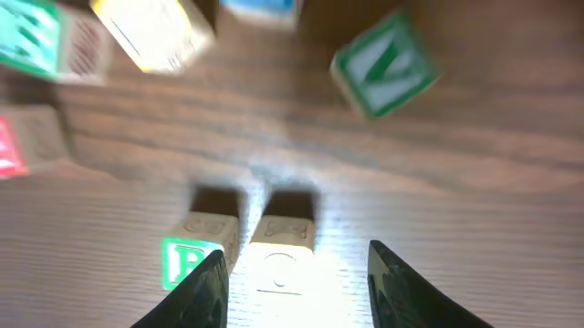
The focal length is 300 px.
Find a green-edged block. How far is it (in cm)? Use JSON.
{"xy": [381, 68], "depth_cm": 11.3}
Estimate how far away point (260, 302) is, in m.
0.178
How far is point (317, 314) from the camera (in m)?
0.176
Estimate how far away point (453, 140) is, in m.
0.145
